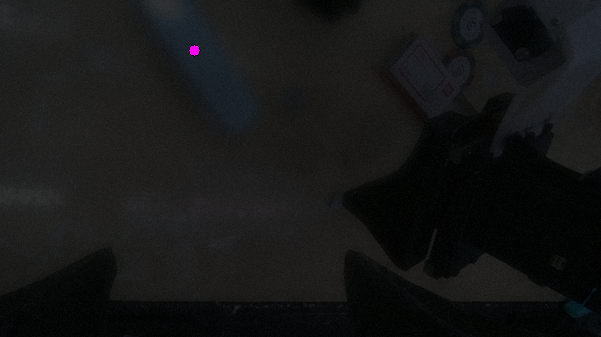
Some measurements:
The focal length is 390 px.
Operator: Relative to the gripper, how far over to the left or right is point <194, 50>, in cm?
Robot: left by 2.4 cm
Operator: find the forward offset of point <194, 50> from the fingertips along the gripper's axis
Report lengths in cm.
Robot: around 13.2 cm
